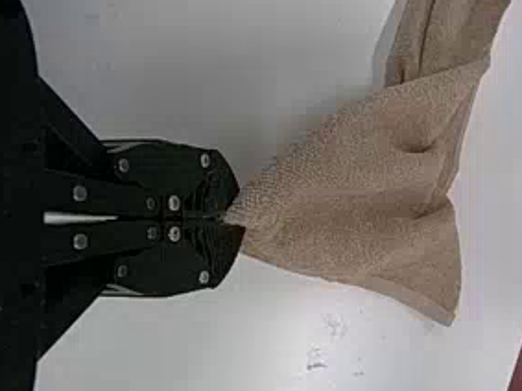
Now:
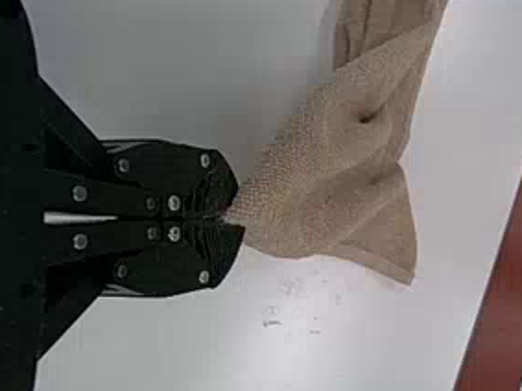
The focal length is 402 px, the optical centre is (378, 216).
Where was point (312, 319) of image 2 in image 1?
[356, 361]
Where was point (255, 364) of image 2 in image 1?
out of view
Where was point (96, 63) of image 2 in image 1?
[152, 103]
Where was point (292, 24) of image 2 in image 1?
[344, 57]
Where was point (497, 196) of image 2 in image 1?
out of view
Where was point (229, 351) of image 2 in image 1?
out of view
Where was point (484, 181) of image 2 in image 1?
out of view
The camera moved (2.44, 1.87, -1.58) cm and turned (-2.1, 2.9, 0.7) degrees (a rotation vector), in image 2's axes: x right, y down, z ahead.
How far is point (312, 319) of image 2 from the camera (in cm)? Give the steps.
Match in image 1: (356, 361)
Lens distortion: small
With the camera's turn undone = (356, 361) rotated by (2.1, -2.9, -0.7) degrees = (338, 345)
Parallax in x = 338 - 312 = 26 px
Pixels from centre = 338 - 378 = -40 px
Depth = (focal length * move right - pixels from centre * move ahead) / parallax = (402 * 2.44 - (-40) * (-1.58)) / 26 = (980.88 - 63.2) / 26 = 917.68 / 26 = 35.3 cm
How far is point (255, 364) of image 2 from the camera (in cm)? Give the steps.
Match in image 1: out of view, so can't triangulate
Depth by eye: about 32.8 cm
